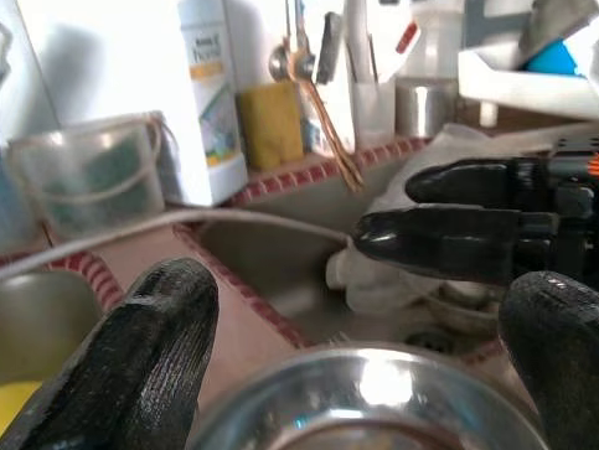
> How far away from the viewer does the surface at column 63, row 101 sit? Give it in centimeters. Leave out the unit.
49.2
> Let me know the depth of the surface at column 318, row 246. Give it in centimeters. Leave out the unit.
58.4
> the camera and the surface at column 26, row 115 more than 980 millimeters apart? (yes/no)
No.
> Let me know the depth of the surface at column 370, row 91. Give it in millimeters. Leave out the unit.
604
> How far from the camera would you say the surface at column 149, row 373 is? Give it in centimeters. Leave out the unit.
6.7
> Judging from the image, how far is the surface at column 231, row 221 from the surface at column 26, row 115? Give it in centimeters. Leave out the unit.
21.1
